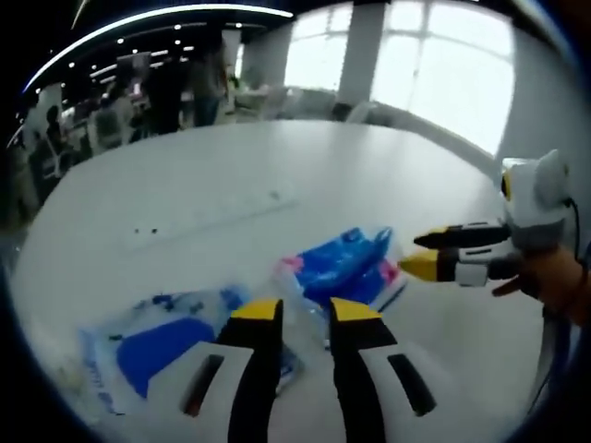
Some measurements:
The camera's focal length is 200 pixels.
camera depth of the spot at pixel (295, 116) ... 1983 mm
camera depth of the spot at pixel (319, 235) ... 259 mm
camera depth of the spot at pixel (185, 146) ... 465 mm
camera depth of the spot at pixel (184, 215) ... 250 mm
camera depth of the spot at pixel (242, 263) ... 206 mm
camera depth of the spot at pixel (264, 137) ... 567 mm
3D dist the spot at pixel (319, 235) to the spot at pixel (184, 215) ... 199 mm
